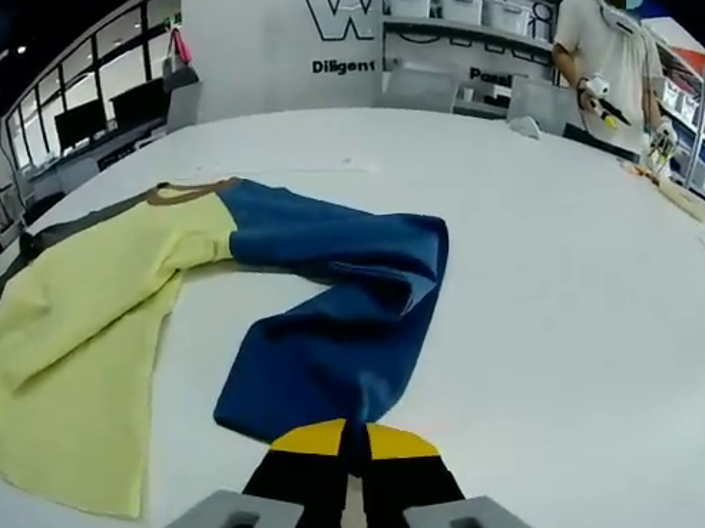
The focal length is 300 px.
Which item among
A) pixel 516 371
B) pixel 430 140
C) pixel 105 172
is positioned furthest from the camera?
pixel 105 172

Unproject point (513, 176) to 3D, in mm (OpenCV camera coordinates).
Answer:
(224, -125, 369)

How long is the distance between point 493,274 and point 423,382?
0.105 m

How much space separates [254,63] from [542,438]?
2.821m

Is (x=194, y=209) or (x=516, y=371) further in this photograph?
(x=194, y=209)

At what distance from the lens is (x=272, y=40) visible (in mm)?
1960

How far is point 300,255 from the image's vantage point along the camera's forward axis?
19.3 centimetres

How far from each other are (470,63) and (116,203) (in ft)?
8.523

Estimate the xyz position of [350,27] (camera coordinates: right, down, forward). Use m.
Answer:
(-0.010, -1.927, 1.903)

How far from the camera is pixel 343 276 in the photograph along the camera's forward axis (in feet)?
0.608

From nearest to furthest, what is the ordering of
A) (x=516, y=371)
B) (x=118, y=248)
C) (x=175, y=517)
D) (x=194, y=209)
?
(x=175, y=517) < (x=516, y=371) < (x=118, y=248) < (x=194, y=209)

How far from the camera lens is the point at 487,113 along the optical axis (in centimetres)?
163.2

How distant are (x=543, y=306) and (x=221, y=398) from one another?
197 mm

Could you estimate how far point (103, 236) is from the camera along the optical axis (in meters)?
0.262

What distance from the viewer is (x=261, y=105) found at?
230.6 centimetres

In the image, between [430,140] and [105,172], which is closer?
[430,140]

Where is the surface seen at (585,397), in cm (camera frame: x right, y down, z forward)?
(12.6, 6.8, 11.5)

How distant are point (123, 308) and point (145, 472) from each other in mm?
111

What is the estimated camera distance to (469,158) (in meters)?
0.421

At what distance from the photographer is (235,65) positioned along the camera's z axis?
2.048 m

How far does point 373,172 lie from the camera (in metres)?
0.355

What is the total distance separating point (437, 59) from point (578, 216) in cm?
237.1

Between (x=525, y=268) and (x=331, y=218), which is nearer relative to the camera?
(x=525, y=268)
